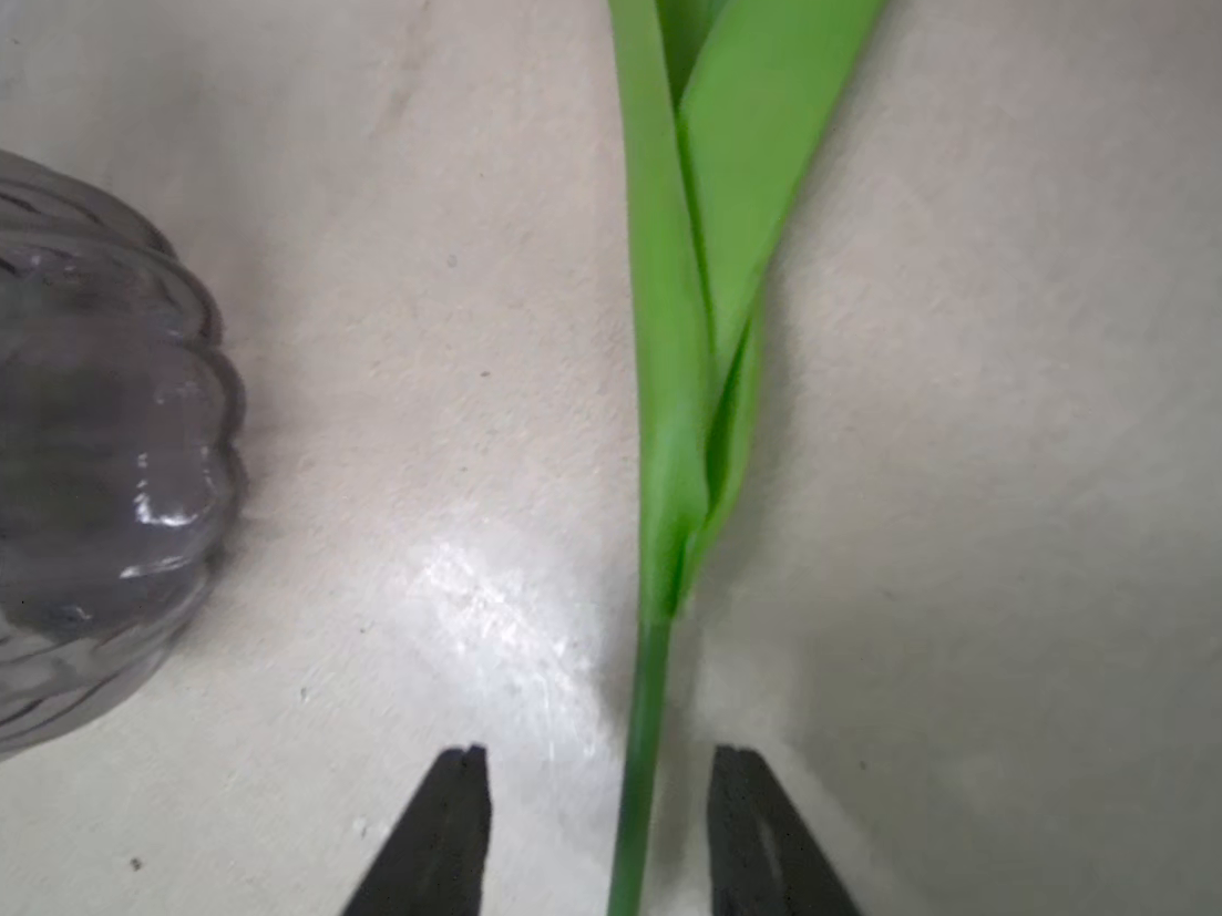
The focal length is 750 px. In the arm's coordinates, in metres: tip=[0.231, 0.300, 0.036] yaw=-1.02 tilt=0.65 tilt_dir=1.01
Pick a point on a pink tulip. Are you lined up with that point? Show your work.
Pink tulip: at (635, 821)
Where the gripper would land if lowered vertically: (640, 748)
Error right in the picture ≈ -0.001 m
Error up in the picture ≈ -0.011 m
Picture right, in the arm's axes = (cos(yaw), sin(yaw)) = (cos(-1.02), sin(-1.02)) = (0.523, -0.852)
Picture up, in the arm's axes = (-sin(yaw), cos(yaw)) = (0.852, 0.523)
Move = error right × picture right + error up × picture up = -0.001 × (0.523, -0.852) + (-0.011) × (0.852, 0.523) = (-0.010, -0.005) m
Target = tip + move = (0.231, 0.300) + (-0.010, -0.005) = (0.221, 0.295) m
Length of the move = √((-0.010)² + (-0.005)²) = 0.011 m
Lined up (within 0.02 m)? 0.011 < 0.02, so yes
